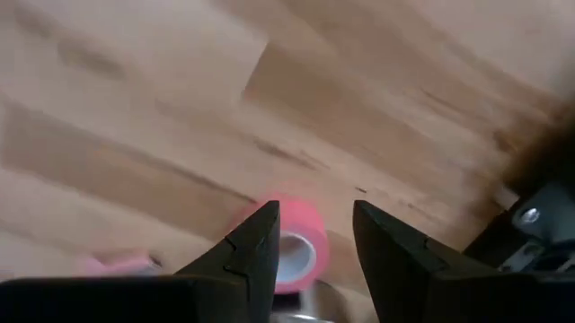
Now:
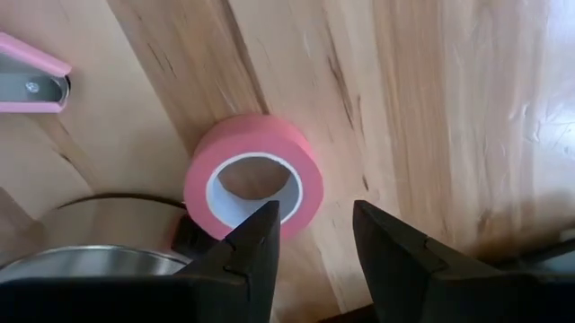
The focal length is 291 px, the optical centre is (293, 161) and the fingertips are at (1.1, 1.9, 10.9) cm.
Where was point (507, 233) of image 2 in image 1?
[539, 131]
